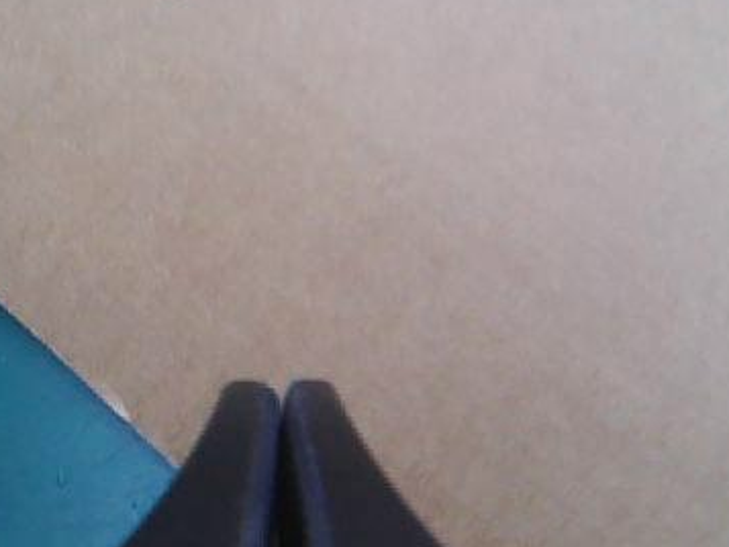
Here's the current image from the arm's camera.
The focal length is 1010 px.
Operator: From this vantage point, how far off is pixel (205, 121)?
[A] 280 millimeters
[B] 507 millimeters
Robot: A
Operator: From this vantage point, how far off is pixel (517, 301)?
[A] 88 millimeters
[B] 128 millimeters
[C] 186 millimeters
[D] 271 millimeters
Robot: D
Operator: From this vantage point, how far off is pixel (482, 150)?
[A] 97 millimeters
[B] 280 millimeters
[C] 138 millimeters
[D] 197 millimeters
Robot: B
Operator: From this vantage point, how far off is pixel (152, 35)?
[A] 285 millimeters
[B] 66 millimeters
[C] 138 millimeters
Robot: A
